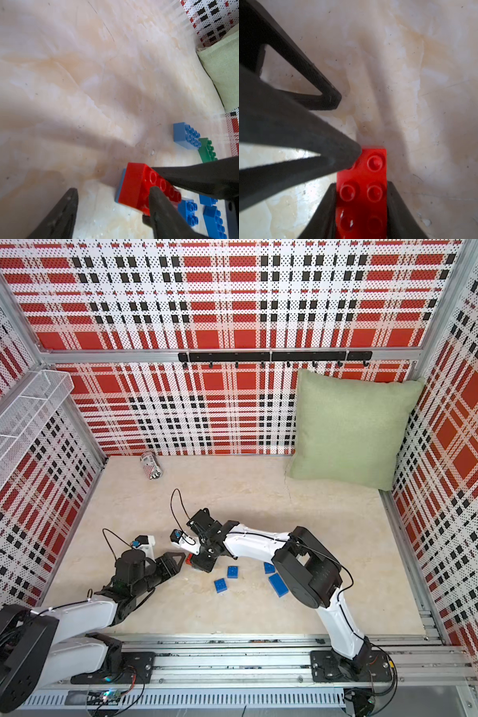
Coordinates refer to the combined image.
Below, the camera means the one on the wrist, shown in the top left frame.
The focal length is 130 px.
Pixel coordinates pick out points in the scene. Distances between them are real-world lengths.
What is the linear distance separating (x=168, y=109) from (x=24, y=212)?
0.759 ft

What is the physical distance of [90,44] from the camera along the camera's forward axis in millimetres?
140

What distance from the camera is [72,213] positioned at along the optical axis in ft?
0.278

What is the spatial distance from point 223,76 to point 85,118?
1.873 ft

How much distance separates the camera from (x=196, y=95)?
38.3cm

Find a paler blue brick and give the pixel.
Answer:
(120, 186)

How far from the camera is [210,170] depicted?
0.373 ft

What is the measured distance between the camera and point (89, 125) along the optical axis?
12.4 centimetres

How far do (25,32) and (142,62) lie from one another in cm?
15.7

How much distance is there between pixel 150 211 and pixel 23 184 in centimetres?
8.5

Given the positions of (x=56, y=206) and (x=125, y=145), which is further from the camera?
(x=125, y=145)

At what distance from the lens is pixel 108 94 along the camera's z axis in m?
0.148

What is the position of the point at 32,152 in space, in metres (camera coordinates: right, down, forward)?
(-0.059, 0.021, 0.088)

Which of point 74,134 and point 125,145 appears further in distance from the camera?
point 125,145

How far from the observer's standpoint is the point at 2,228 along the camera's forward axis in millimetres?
72

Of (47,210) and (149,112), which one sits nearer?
(47,210)

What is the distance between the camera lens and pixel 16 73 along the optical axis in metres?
0.088

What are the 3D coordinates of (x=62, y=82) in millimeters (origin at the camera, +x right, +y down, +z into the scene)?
(-48, -29, 111)

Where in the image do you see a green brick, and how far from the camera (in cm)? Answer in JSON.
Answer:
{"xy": [206, 150], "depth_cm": 30.8}

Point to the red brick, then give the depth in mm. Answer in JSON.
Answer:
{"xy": [135, 186], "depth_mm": 114}
